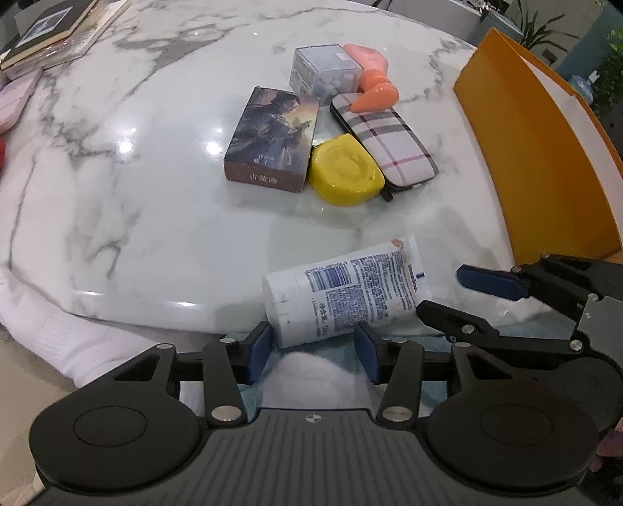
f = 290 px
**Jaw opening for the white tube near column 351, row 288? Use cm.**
4.0 cm

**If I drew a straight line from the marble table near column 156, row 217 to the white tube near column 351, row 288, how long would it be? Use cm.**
13.2 cm

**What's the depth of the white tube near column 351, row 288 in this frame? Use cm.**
14.8 cm

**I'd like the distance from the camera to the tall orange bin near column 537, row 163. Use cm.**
18.5 cm

